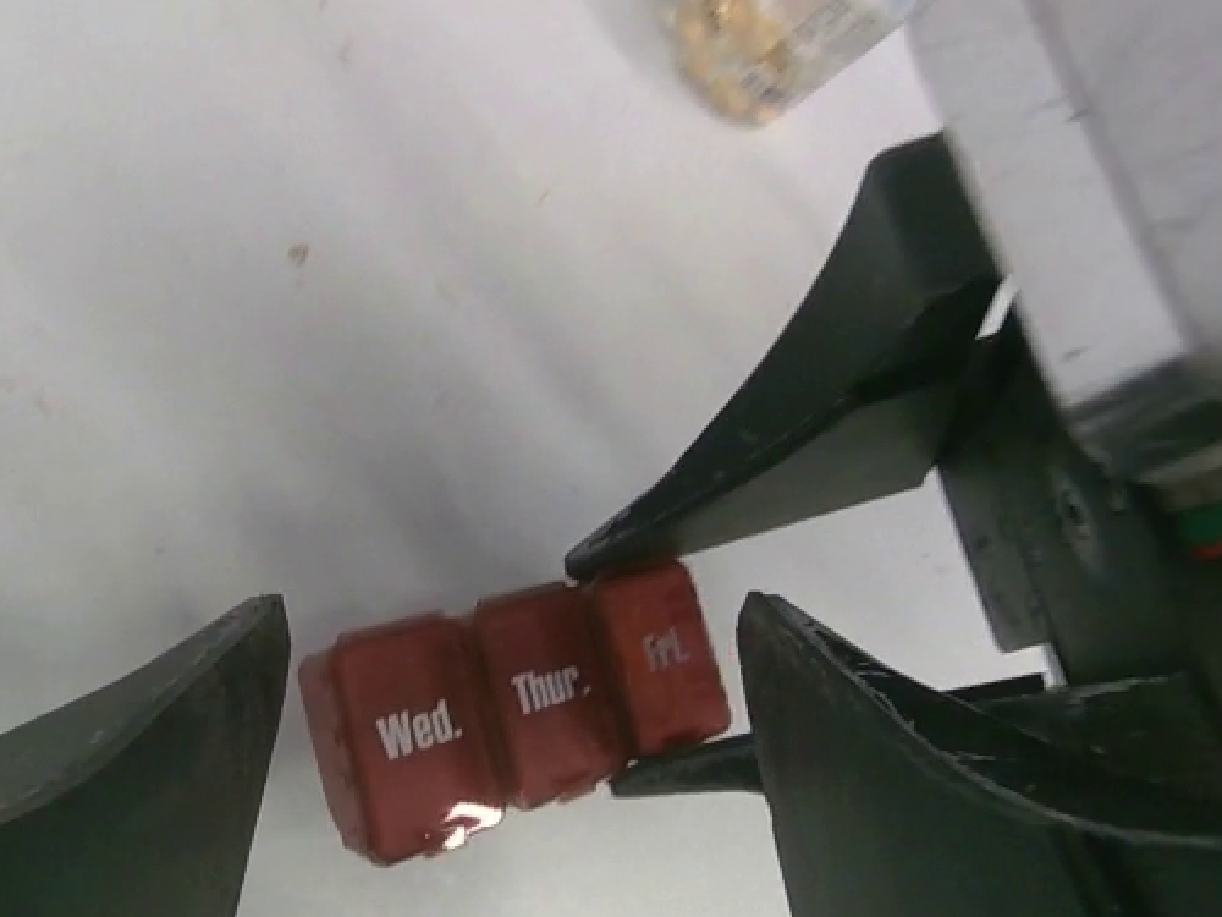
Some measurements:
real length of the box?
~0.041 meters.

Camera-to-box range?
~0.183 meters.

